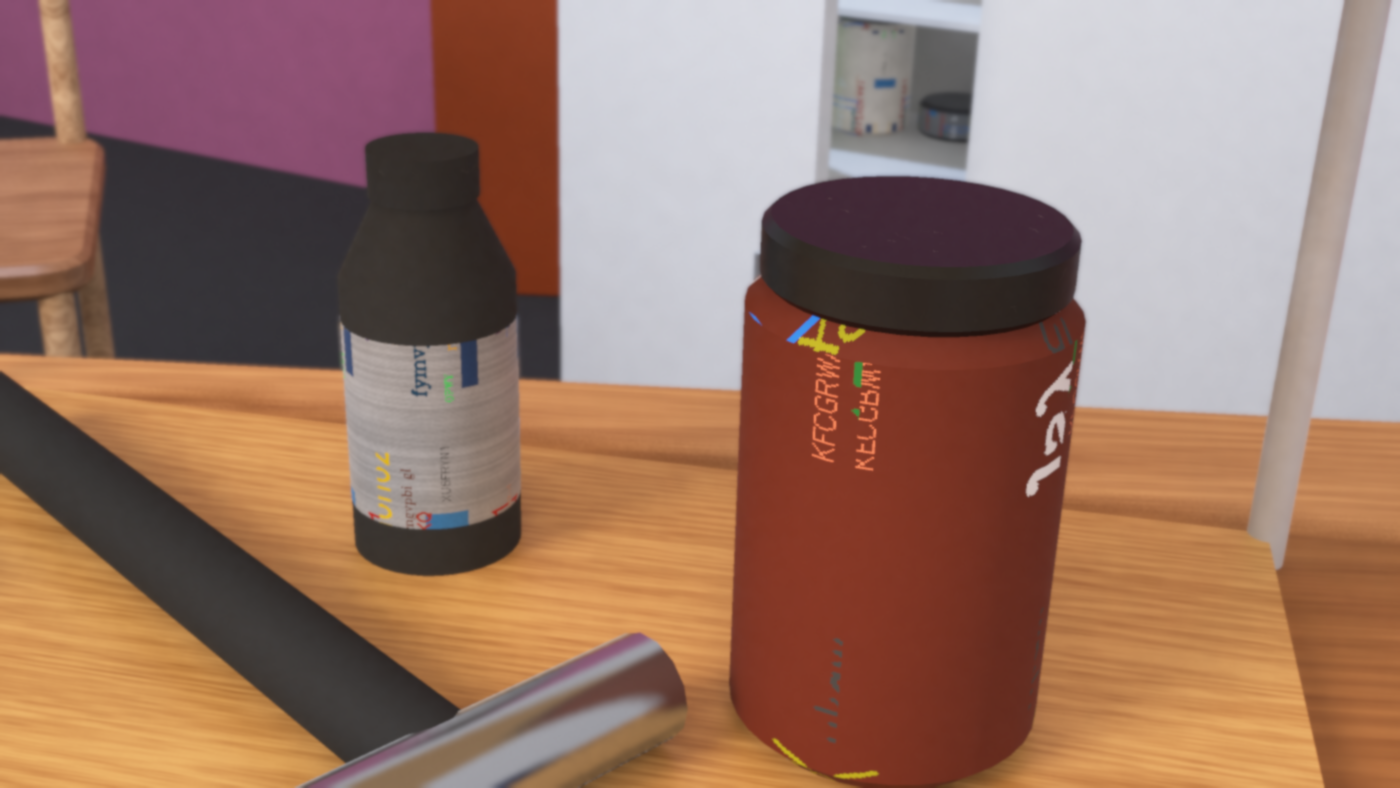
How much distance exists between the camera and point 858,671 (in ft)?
1.169

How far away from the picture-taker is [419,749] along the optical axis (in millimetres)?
340

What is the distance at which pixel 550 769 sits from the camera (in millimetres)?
352

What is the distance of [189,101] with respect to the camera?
327.0 cm

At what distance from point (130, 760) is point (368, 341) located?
121 millimetres

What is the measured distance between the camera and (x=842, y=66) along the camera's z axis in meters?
1.676

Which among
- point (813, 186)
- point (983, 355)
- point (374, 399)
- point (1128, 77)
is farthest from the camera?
point (1128, 77)

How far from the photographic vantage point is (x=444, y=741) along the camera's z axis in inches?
13.50

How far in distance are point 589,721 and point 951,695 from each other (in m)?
0.080

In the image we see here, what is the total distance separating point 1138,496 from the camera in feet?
1.763

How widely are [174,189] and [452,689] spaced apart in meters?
2.868

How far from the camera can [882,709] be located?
359 mm

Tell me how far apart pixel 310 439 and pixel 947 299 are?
0.916 ft

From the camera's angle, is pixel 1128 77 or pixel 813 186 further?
pixel 1128 77

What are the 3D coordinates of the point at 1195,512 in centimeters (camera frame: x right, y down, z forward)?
(16.0, 3.8, 52.8)

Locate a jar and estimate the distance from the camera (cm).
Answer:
[901,474], 33.6 cm

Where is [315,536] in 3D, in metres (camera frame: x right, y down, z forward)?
(-0.112, 0.042, 0.477)

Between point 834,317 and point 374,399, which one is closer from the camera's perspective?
point 834,317
